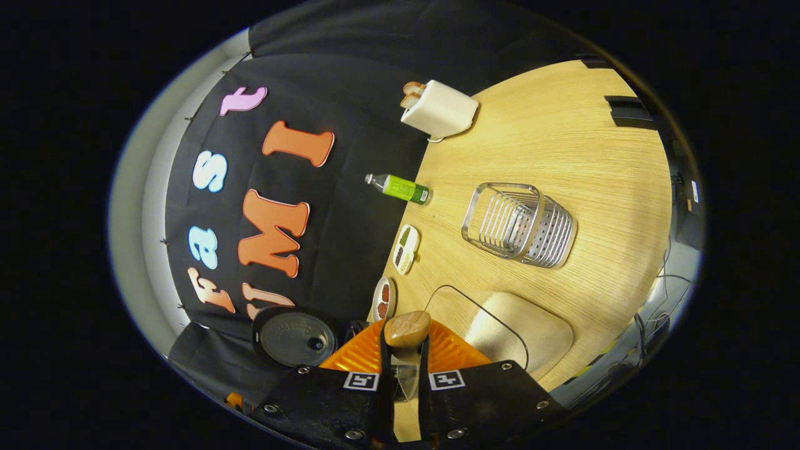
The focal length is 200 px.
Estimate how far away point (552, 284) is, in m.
0.15
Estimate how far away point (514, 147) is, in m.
0.25
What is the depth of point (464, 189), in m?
0.38
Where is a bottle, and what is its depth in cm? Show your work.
Location: (392, 186)
Endpoints: (365, 177), (428, 196)
Apparent size = sqrt((428 - 365)^2 + (196 - 177)^2) = 66 px
Physical size: about 17.6 cm
Distance = focal length * physical size / apparent size = 200 * 17.6 / 66 = 53.3 cm
